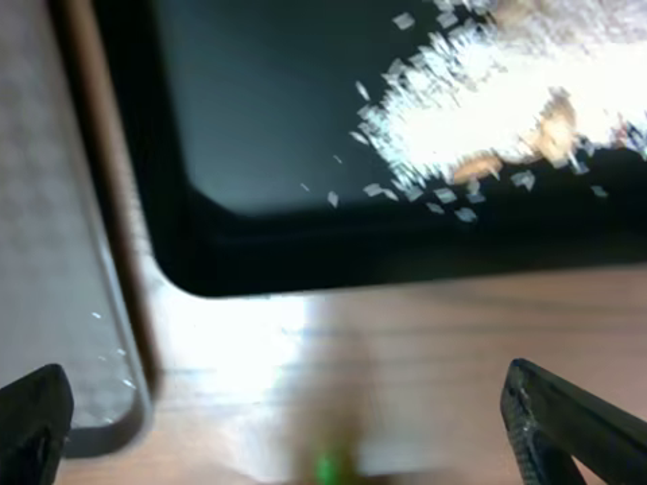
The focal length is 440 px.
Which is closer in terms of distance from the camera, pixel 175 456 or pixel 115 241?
pixel 115 241

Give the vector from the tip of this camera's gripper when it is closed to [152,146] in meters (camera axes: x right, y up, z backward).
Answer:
(-0.061, 0.075, -0.081)

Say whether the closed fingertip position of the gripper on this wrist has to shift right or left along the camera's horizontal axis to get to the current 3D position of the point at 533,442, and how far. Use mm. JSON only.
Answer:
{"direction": "right", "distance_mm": 49}

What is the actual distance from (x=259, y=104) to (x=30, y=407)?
0.15 metres

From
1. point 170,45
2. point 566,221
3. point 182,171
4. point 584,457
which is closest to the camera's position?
point 584,457

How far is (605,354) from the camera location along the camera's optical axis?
0.864 feet

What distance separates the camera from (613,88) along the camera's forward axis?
19.5cm

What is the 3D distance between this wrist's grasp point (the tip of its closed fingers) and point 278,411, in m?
0.19

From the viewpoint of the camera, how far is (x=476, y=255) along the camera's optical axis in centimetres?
20.2

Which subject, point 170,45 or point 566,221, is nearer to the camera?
point 170,45

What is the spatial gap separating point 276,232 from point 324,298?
0.05 m

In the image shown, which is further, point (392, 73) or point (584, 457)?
point (392, 73)

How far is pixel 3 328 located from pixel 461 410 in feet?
0.90

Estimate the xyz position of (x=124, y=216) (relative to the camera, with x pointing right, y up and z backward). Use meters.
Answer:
(-0.099, 0.013, -0.208)

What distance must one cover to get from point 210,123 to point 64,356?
162mm

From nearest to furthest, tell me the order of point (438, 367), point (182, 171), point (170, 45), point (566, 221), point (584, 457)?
1. point (584, 457)
2. point (170, 45)
3. point (182, 171)
4. point (566, 221)
5. point (438, 367)

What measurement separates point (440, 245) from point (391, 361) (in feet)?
0.27

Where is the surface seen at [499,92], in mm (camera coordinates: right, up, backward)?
(73, 63, -192)

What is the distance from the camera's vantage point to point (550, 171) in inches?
8.28

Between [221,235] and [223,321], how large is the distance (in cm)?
5.4

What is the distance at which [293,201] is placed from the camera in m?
0.21

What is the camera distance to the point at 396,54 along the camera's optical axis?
0.605ft

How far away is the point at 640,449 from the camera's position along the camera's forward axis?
0.07m

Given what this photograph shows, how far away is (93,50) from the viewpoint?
176mm

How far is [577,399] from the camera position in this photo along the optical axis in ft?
0.26

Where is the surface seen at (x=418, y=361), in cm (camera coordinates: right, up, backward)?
(5.4, -6.8, -25.8)

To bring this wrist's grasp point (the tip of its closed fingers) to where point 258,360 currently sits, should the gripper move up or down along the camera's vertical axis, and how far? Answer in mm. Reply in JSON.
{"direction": "down", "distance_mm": 34}
